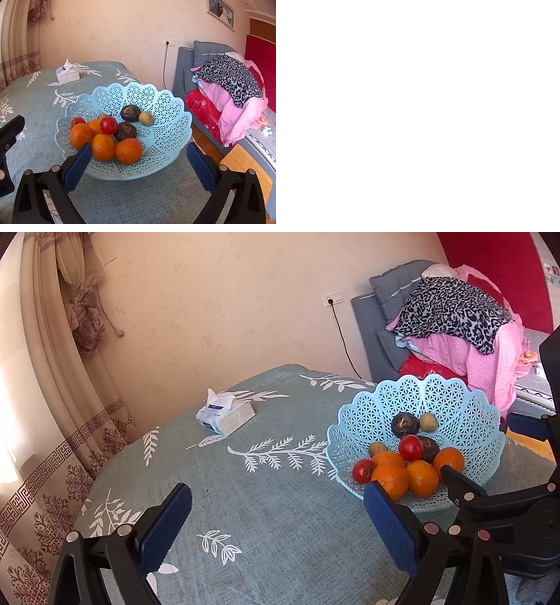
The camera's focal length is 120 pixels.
**Depth ordering question: the light blue lattice basket located at (164,107) in front of the tissue pack located at (68,75) relative to the camera? Yes or no?**
Yes.

**Can you tell if the spot at pixel (95,99) is more than 100 mm away from the camera? Yes or no?**
Yes.

**If you stretched a string from the tissue pack located at (68,75) straight to the light blue lattice basket located at (164,107), how long would it be (millimeters)?**
Approximately 392 mm.

**which of the spot at pixel (54,148) and the spot at pixel (207,98) does the camera see from farther away**
The spot at pixel (207,98).

**From the viewpoint of this shot, is the spot at pixel (198,131) under 700 mm away? Yes or no?**
No.

**Tell me the distance from the viewpoint to the spot at pixel (168,114). Give it in millimeters.**
Approximately 219 mm.

**What depth would a depth sensor at the camera report for the spot at pixel (222,67) (millimeters)?**
Approximately 1077 mm.

